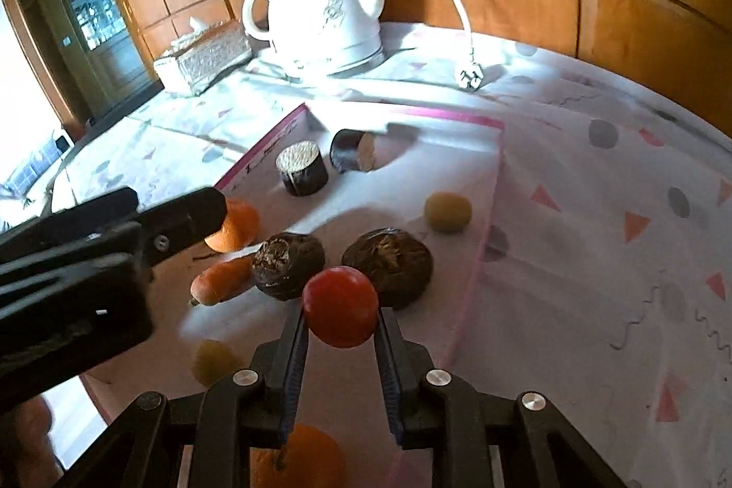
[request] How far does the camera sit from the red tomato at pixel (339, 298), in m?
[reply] 0.109
